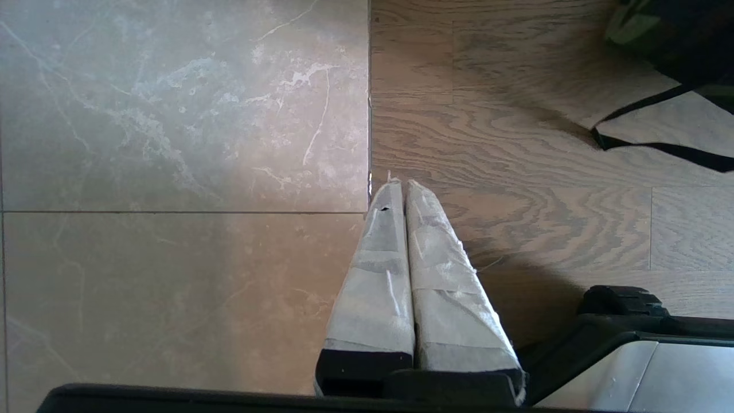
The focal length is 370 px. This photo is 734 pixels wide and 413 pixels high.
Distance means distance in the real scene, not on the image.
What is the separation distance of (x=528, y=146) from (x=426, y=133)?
158 mm

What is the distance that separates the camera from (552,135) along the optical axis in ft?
1.867

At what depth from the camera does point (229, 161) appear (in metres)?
0.568

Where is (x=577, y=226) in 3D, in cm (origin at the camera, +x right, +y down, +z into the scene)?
(32.6, 2.3, 57.2)

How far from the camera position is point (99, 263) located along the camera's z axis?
570mm

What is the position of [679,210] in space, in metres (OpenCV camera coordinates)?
(0.481, -0.002, 0.566)

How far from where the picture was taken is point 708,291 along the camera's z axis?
56.8cm

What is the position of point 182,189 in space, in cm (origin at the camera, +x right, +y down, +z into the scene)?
(-28.4, -3.4, 56.7)

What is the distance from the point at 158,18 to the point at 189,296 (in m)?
0.433

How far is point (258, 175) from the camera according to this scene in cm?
56.9

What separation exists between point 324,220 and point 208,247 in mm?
182

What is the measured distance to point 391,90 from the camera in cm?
57.3

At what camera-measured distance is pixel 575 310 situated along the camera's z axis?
22.72 inches

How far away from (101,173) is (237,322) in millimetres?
311

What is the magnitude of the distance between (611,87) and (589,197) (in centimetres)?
17.1

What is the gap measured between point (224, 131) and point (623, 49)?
2.038ft

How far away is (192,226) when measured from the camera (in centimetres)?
56.6

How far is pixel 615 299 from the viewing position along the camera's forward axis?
50.3cm
